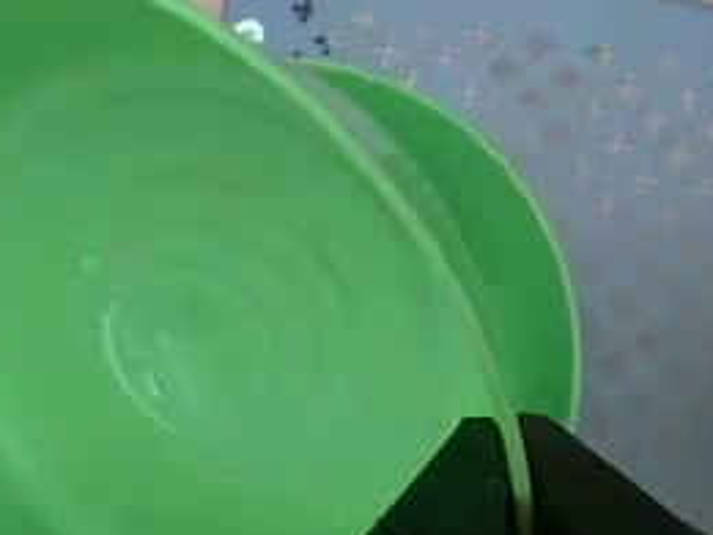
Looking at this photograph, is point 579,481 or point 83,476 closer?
point 579,481

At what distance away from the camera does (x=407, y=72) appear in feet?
0.79

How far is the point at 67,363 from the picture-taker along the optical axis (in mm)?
150

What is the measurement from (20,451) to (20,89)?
6.1 cm

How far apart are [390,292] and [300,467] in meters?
0.04

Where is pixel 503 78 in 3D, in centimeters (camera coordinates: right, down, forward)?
(3.9, -5.0, 23.7)

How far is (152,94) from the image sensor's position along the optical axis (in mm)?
131

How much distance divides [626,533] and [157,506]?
0.10 m

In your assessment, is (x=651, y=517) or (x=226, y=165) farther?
(x=226, y=165)

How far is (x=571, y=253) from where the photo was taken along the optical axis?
224 millimetres

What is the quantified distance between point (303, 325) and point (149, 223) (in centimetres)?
2.8

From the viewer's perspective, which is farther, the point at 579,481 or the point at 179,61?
the point at 179,61

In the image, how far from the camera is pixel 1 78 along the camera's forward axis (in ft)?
0.42

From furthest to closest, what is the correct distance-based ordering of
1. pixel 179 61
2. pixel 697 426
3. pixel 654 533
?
pixel 697 426 → pixel 179 61 → pixel 654 533

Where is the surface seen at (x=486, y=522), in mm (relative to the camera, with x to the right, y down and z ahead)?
(11, 22, 74)

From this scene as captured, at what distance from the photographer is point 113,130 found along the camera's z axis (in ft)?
0.44

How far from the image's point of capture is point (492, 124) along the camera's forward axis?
0.23 meters

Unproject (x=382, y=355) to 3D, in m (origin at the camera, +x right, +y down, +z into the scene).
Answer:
(0.004, 0.013, 0.133)

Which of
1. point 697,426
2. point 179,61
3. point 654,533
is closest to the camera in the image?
point 654,533

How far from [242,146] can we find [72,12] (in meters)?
0.03

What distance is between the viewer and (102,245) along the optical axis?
0.470 ft

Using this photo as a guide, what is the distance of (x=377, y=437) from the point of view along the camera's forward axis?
0.14 meters
